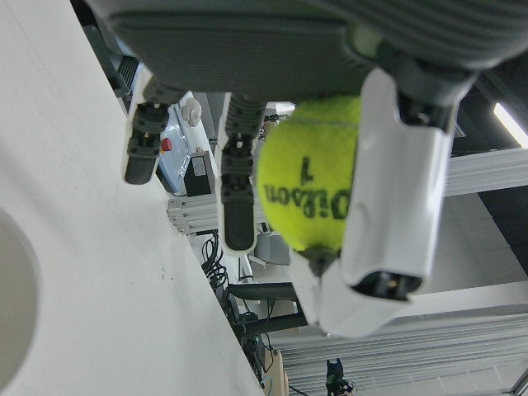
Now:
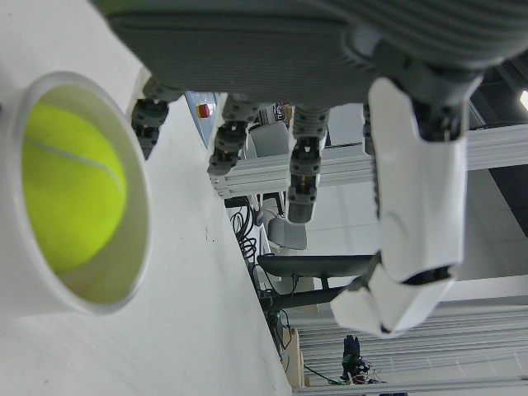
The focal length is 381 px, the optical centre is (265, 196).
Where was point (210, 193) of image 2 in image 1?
[169, 231]
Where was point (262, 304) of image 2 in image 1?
[236, 331]
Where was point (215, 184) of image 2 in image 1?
[174, 220]
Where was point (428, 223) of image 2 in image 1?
moved
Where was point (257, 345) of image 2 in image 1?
[230, 375]
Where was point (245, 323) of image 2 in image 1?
[214, 356]
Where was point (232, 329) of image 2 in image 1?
[197, 366]
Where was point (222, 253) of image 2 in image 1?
[184, 289]
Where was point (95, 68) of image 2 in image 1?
[22, 130]
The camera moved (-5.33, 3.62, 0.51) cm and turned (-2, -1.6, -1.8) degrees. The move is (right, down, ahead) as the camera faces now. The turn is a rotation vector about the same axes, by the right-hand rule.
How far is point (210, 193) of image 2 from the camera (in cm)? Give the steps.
Same point in image 1: (169, 231)
Lens distortion: small
Corrected for the turn = (169, 231) rotated by (2, 1.6, 1.8) degrees = (180, 215)
Shift in x = 180 - 210 = -30 px
Pixels from centre = 180 - 265 = -85 px
Depth = (focal length × move right - pixels from centre × move ahead) / shift = (381 × (-5.33) - (-85) × 0.51) / (-30) = (-2030.73 - (-43.35)) / (-30) = -1987.38 / (-30) = 66.2 cm
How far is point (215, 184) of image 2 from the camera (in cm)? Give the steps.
Same point in image 1: (174, 220)
Lens distortion: small
Corrected for the turn = (174, 220) rotated by (2, 1.6, 1.8) degrees = (185, 204)
Shift in x = 185 - 215 = -30 px
Pixels from centre = 185 - 265 = -80 px
Depth = (focal length × move right - pixels from centre × move ahead) / shift = (381 × (-5.33) - (-80) × 0.51) / (-30) = (-2030.73 - (-40.8)) / (-30) = -1989.93 / (-30) = 66.3 cm
